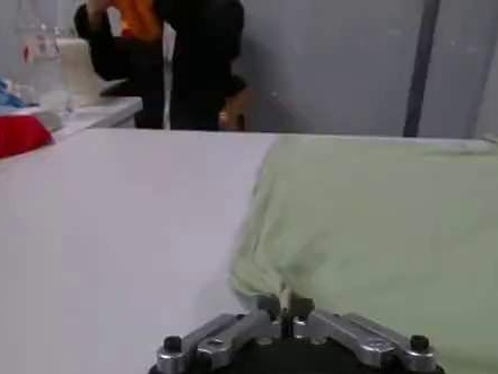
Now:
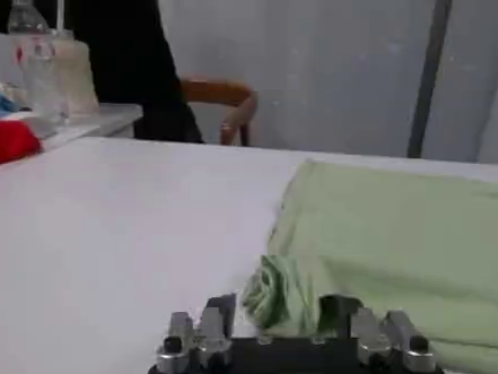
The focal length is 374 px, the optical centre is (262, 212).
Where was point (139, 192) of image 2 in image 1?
[143, 175]
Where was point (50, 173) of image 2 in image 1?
[61, 161]
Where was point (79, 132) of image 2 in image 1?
[85, 124]
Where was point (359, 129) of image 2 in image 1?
[355, 114]
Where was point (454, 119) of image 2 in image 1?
[449, 101]
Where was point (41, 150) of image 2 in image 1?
[52, 142]
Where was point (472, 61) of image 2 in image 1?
[465, 43]
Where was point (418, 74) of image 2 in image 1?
[412, 57]
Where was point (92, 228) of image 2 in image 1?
[103, 206]
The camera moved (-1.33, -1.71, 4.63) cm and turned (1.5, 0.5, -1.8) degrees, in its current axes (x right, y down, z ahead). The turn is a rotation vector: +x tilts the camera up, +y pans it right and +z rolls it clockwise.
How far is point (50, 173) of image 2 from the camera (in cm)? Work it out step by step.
In image 1: (61, 161)
Lens distortion: small
With the camera's turn undone = (61, 161) rotated by (-1.5, -0.5, 1.8) degrees = (59, 164)
Disparity in x = 59 - 50 = 9 px, too small to triangulate
Depth ≈ 47.6 cm
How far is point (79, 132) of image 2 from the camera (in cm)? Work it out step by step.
In image 1: (85, 124)
Lens distortion: small
With the camera's turn undone = (85, 124) rotated by (-1.5, -0.5, 1.8) degrees = (85, 128)
Disparity in x = 85 - 79 = 6 px, too small to triangulate
Depth ≈ 65.6 cm
